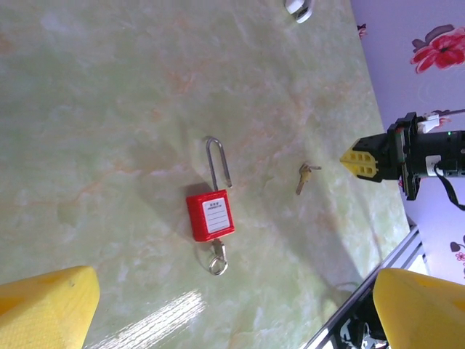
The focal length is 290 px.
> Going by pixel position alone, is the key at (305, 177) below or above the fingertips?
above
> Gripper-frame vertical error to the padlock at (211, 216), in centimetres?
down by 9.8
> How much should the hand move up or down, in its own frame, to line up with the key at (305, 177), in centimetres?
down by 13.7
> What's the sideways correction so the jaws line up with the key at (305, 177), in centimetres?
right by 10.1
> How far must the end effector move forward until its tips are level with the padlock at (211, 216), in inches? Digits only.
6.0
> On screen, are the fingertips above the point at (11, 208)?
no
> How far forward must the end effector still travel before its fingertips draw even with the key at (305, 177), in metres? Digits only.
0.300
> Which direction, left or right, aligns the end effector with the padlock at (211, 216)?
left
